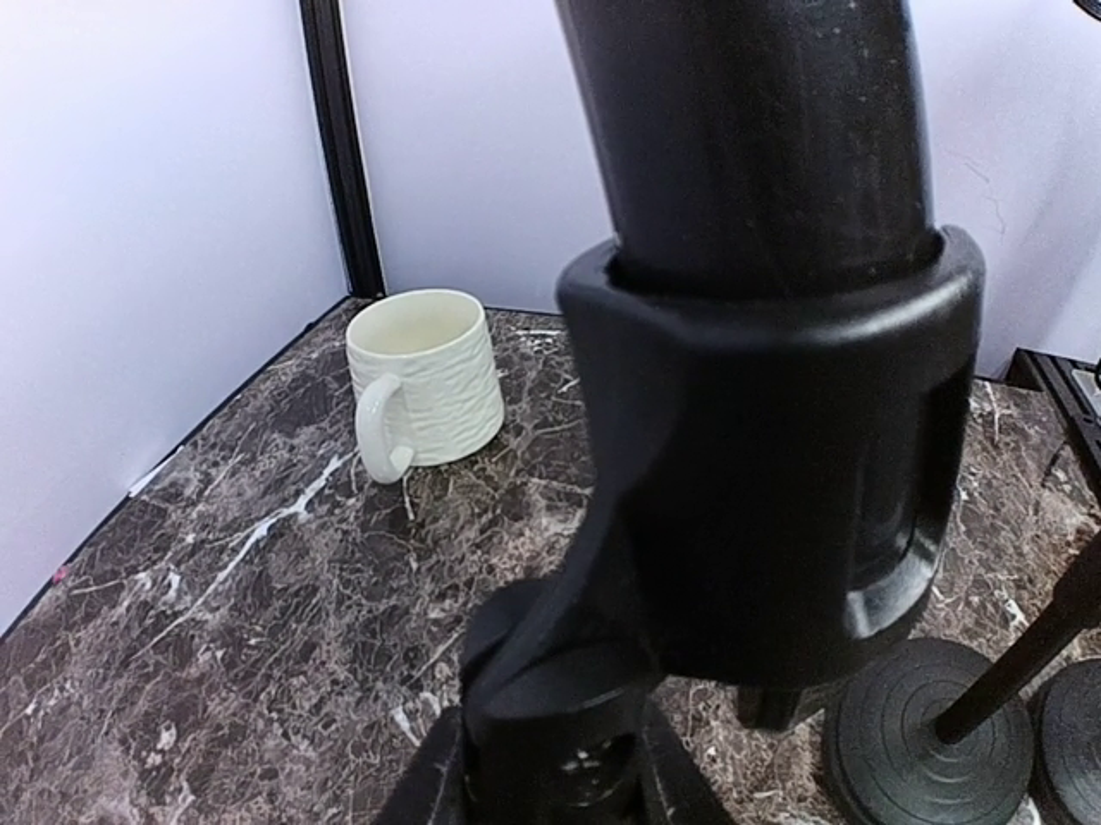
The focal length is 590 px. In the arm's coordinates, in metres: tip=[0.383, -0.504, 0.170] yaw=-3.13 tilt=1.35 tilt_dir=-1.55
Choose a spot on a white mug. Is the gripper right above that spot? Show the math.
White mug: at (430, 408)
Where the gripper would land: (550, 727)
Error right in the image ≈ -0.074 m
Error up in the image ≈ 0.246 m
Image right, in the arm's axes = (cos(yaw), sin(yaw)) = (cos(-3.13), sin(-3.13)) = (-1.000, -0.012)
Image up, in the arm's axes = (-sin(yaw), cos(yaw)) = (0.012, -1.000)
Move = error right × image right + error up × image up = -0.074 × (-1.000, -0.012) + 0.246 × (0.012, -1.000) = (0.077, -0.245) m
Target = tip + move = (0.383, -0.504) + (0.077, -0.245) = (0.460, -0.749) m
Distance to move = √(0.077² + (-0.245)²) = 0.257 m
Lined up (within 0.02 m)? 0.257 ≥ 0.02, so no
